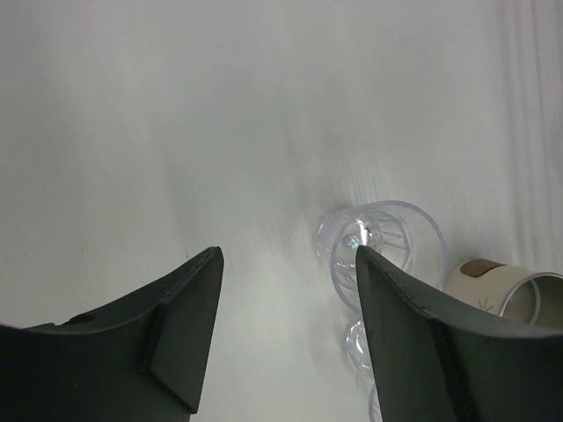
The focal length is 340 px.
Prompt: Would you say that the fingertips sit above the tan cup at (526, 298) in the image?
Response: Yep

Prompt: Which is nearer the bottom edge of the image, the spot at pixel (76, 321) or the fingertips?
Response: The spot at pixel (76, 321)

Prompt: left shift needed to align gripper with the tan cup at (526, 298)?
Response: Nope

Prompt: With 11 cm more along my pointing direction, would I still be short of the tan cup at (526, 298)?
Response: Nope

